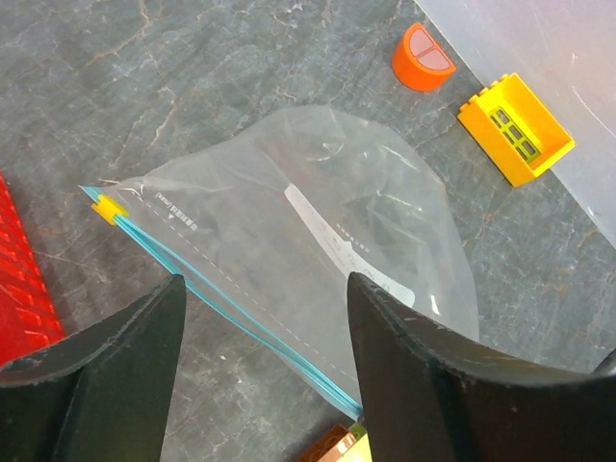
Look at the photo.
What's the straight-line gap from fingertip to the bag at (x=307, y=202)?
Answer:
9.7 inches from the fingertips.
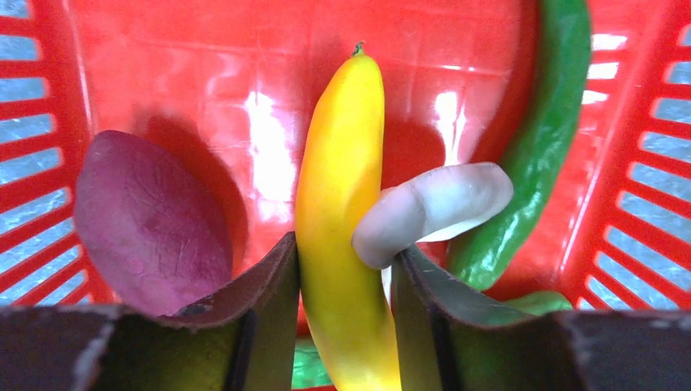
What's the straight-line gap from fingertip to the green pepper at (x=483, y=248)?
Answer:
2.5 inches from the fingertips.
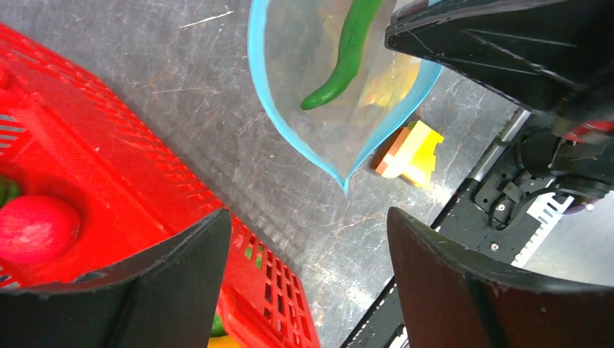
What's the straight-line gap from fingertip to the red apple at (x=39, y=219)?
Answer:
14.0 inches from the fingertips.
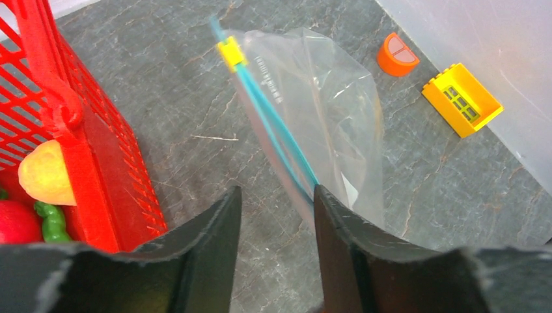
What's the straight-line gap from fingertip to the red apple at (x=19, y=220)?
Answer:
13.1 inches from the fingertips.
